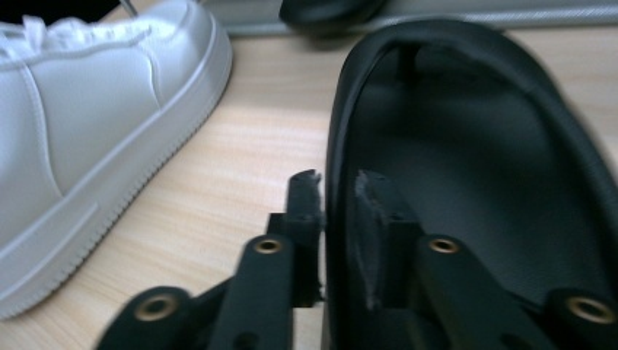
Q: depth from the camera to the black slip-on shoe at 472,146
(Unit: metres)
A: It's 0.161 metres away.
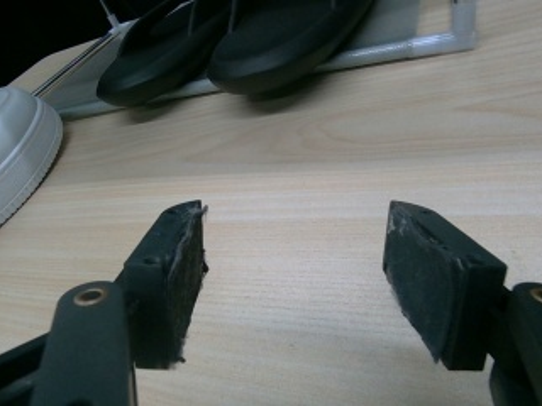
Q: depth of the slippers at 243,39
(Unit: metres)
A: It's 0.242 metres away.
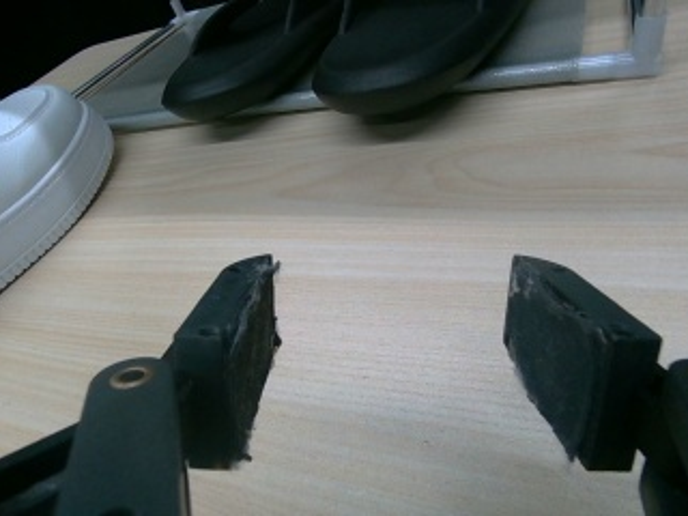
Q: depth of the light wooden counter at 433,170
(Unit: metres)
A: It's 0.210 metres away.
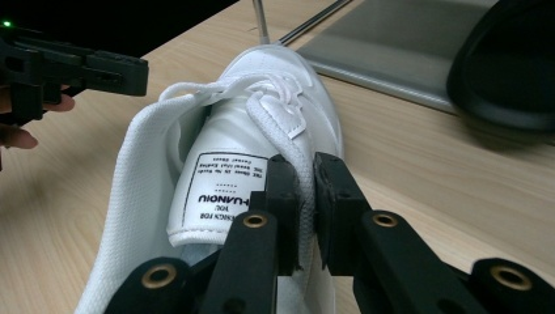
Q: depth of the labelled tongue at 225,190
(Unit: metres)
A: It's 0.100 metres away.
